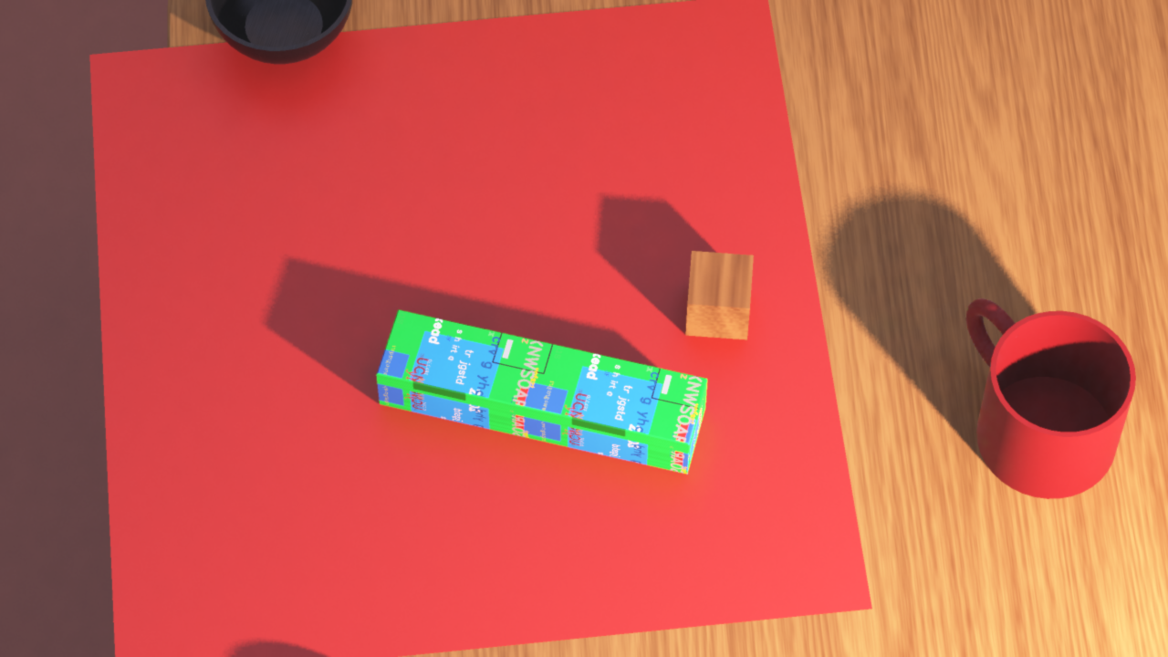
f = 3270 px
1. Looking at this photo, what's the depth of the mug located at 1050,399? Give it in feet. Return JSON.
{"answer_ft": 6.3}
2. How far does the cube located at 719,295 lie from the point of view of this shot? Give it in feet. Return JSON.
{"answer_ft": 6.2}
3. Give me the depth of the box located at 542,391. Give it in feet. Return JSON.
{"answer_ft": 6.1}
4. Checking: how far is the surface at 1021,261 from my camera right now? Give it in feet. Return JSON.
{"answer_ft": 6.4}
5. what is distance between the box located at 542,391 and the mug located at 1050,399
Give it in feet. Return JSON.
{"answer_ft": 1.0}
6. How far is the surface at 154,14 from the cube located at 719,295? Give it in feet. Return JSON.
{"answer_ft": 4.0}
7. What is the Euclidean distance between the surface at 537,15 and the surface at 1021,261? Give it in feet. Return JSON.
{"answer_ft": 1.1}
